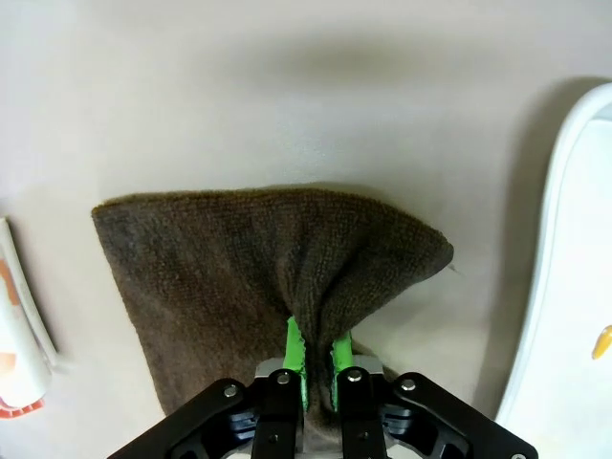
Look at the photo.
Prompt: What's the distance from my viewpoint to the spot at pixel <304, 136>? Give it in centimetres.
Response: around 13.5 cm

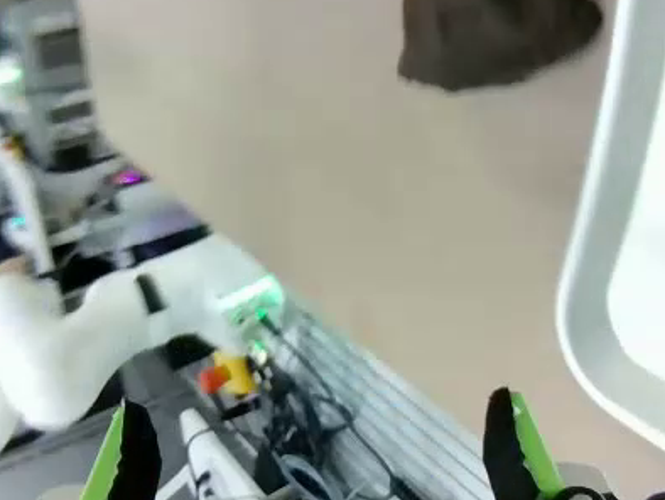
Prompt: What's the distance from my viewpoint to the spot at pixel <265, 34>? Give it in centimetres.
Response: around 44.4 cm

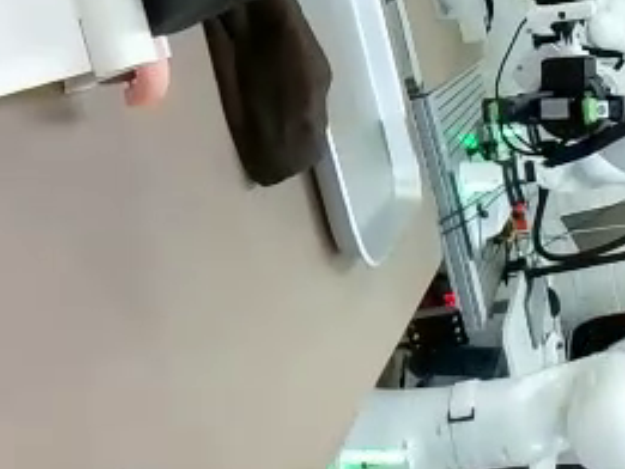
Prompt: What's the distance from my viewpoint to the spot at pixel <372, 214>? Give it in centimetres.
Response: around 88.2 cm

